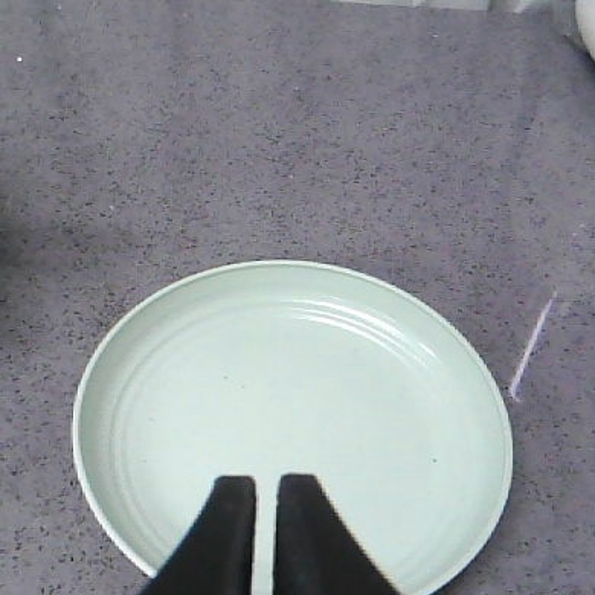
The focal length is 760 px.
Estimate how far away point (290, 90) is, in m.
0.581
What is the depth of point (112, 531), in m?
0.300
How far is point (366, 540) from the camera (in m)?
0.327
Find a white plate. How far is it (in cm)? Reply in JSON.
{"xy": [260, 369], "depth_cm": 38.5}
